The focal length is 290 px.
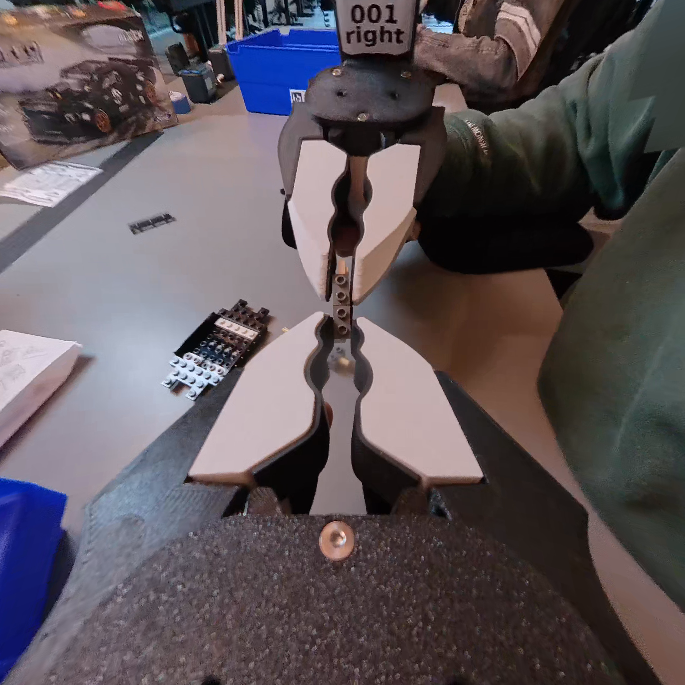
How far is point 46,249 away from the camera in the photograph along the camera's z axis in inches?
12.77

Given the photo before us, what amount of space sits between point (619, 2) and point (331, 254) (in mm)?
1181

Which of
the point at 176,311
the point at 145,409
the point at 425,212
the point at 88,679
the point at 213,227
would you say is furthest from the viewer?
the point at 213,227

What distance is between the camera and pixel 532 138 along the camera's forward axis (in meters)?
0.261

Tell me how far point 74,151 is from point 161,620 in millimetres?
690

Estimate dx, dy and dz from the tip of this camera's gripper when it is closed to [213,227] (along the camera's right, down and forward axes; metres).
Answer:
(-0.154, -0.129, 0.203)

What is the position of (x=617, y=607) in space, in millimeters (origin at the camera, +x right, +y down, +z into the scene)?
(136, 131, 142)

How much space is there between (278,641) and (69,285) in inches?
14.90

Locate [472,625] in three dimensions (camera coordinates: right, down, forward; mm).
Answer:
(18, 40, 40)

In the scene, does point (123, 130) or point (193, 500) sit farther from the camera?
point (123, 130)

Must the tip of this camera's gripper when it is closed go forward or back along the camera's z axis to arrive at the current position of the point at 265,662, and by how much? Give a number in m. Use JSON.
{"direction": "back", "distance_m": 0.106}

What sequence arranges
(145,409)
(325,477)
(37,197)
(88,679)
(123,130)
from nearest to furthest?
(88,679), (325,477), (145,409), (37,197), (123,130)

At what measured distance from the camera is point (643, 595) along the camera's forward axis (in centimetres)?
14.5

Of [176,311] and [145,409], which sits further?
[176,311]

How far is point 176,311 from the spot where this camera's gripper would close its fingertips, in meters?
0.196

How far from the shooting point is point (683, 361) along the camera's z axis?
136 mm

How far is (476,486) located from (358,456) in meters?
0.027

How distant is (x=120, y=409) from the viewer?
0.691 ft

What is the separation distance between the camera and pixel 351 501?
172 mm

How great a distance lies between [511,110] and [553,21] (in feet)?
2.368

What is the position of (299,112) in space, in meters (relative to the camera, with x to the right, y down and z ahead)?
(-0.025, -0.134, 0.167)

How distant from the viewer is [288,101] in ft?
1.861

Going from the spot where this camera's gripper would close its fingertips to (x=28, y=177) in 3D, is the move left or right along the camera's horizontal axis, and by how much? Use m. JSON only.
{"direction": "left", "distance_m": 0.453}

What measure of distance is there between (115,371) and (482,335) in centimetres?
30.2

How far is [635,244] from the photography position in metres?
0.176

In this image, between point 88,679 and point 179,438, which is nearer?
point 88,679

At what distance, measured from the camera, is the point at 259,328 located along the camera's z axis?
0.243 meters
